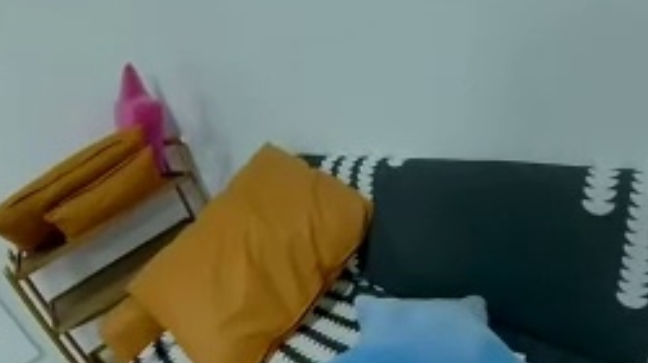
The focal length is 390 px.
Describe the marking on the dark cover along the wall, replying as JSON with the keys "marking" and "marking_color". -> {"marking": "scalloped or jagged-edged stripes", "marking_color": "white"}
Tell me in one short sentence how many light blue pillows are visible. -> There is one light blue pillow.
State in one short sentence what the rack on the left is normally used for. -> It is normally used for storing or displaying things on its shelves.
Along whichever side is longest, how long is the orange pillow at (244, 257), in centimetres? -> 46.6 centimetres
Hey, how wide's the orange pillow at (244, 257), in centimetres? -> 31.5 centimetres
